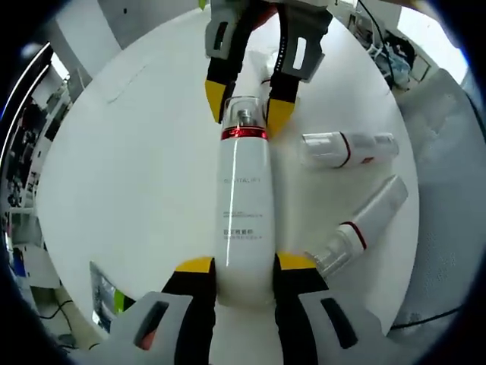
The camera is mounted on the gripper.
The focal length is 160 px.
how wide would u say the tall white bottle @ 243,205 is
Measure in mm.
About 38 mm.
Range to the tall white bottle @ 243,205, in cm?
About 9.9 cm.
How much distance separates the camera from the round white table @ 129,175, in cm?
About 15.9 cm.
